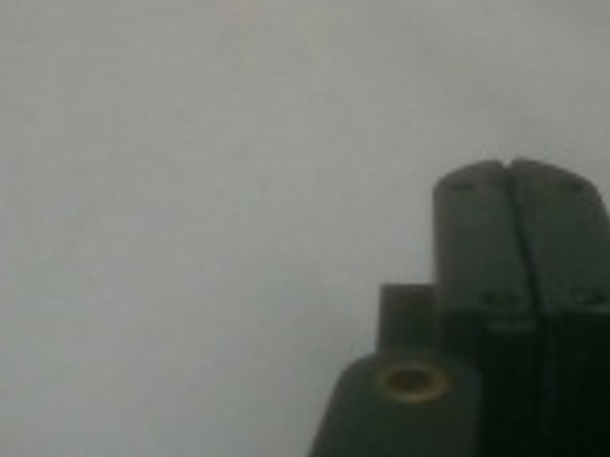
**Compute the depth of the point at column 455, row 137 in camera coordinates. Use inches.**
It's roughly 6 inches from the lens.

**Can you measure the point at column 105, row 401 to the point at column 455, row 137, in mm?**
My estimate is 73 millimetres.

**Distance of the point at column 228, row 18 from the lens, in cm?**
The depth is 17 centimetres.

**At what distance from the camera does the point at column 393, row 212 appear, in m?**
Around 0.15 metres.

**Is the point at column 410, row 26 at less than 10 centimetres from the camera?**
no

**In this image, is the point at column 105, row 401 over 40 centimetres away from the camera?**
no

